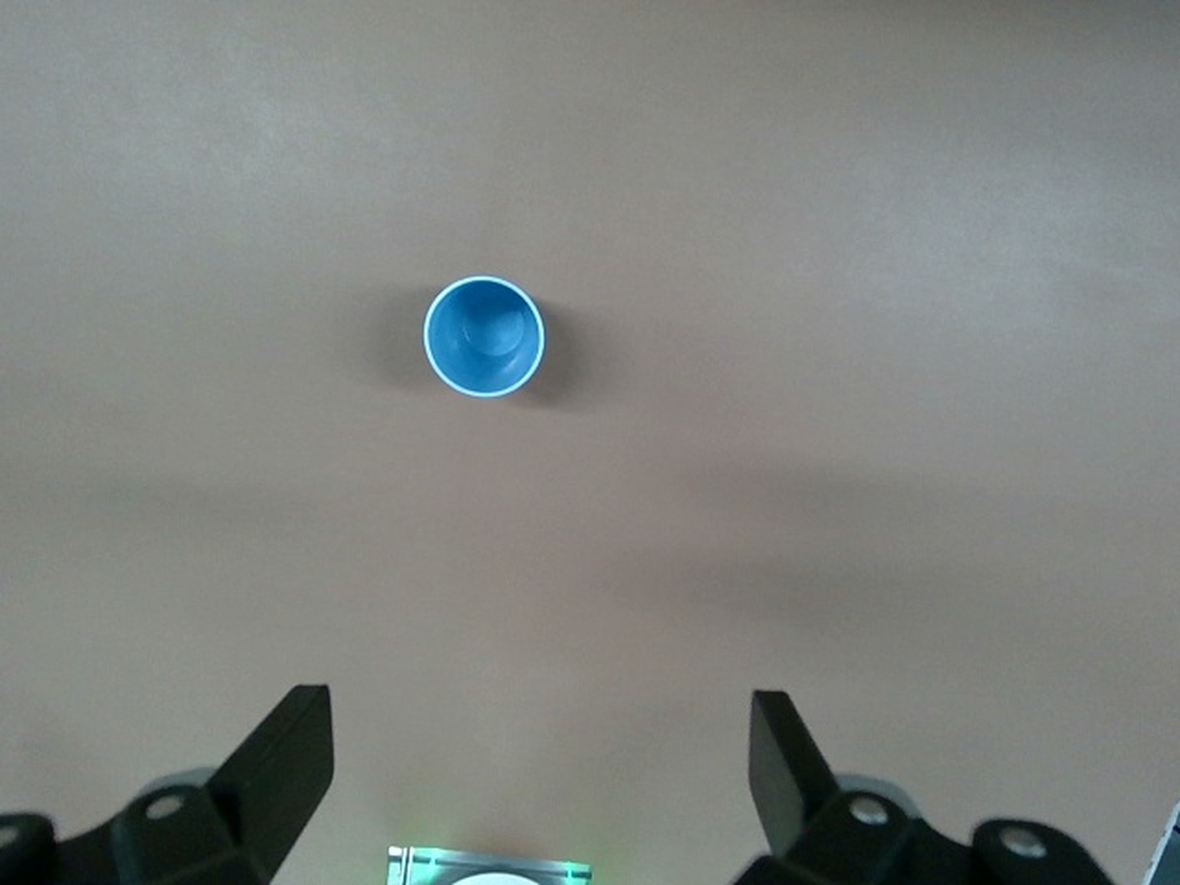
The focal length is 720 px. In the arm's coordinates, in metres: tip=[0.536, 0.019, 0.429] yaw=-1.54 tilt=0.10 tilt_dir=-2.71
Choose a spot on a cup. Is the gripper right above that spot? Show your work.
Cup: at (485, 327)
Spot straight below the gripper: (554, 407)
Gap right in the picture ≈ -0.053 m
Gap up in the picture ≈ 0.066 m
Picture right, in the arm's axes = (cos(yaw), sin(yaw)) = (cos(-1.54), sin(-1.54)) = (0.031, -1.000)
Picture up, in the arm's axes = (-sin(yaw), cos(yaw)) = (1.000, 0.031)
Move = gap right * picture right + gap up * picture up = -0.053 * (0.031, -1.000) + 0.066 * (1.000, 0.031) = (0.064, 0.055) m
Target = tip + move = (0.536, 0.019) + (0.064, 0.055) = (0.600, 0.074) m
Distance to move = sqrt(0.064^2 + 0.055^2) = 0.084 m
Lined up (within 0.02 m)? 0.084 >= 0.02, so no
